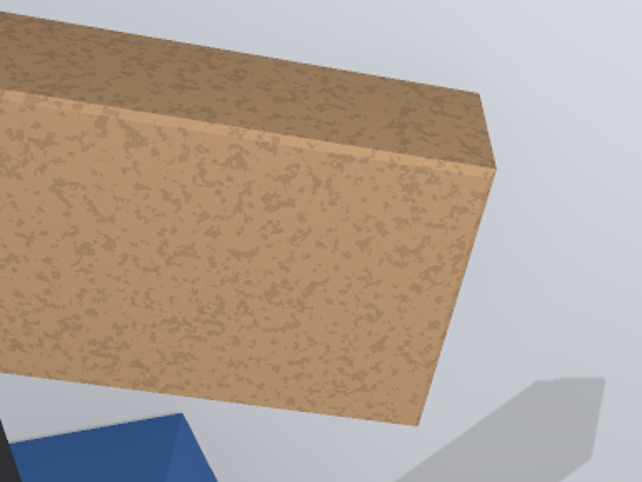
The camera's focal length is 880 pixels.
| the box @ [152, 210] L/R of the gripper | Left |
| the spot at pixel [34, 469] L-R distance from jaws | Left 4.9cm |
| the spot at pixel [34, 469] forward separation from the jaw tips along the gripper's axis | 1.1cm |
